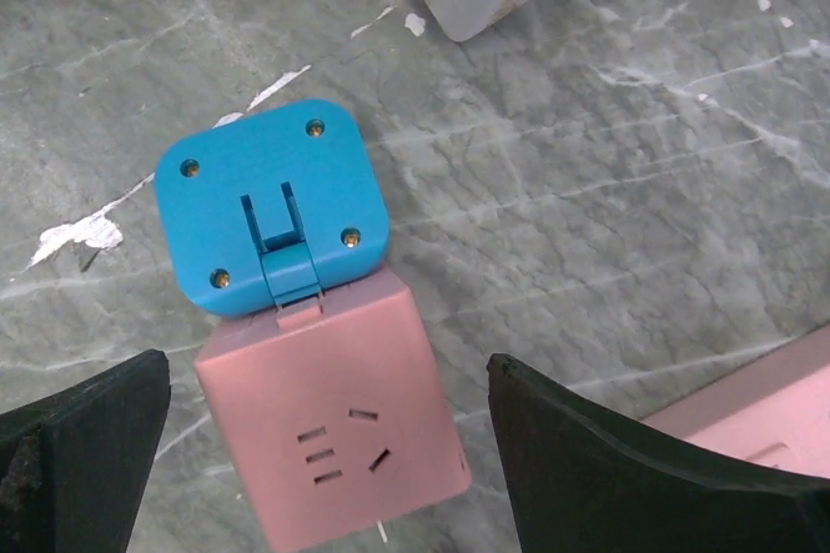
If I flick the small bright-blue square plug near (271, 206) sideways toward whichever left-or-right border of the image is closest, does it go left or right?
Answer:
Left.
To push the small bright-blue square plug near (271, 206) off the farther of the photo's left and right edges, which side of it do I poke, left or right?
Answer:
Left.
